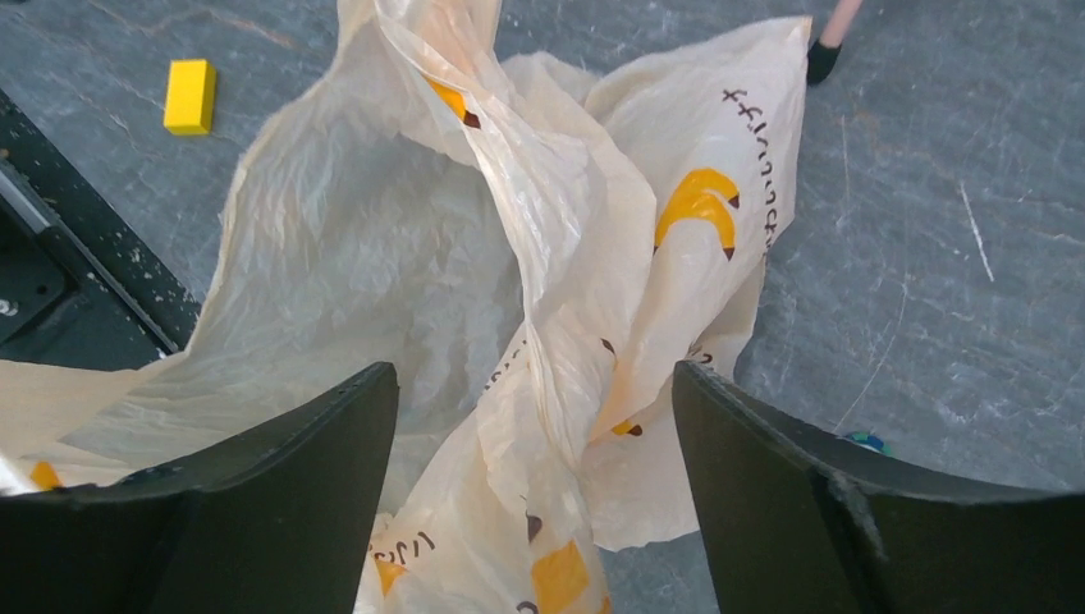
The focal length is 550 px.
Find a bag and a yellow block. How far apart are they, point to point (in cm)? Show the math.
Bag: at (453, 191), depth ≈ 36.9 cm
Yellow block: at (190, 92), depth ≈ 37.3 cm
Offset across the image ≈ 19.4 cm
Depth offset = 37.3 − 36.9 = 0.4 cm
Total distance = √(offset across the image² + depth offset²) = √(19.4² + 0.4²) = 19.4 cm
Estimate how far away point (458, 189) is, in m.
0.368
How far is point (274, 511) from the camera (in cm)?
8.0
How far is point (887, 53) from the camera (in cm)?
39.1
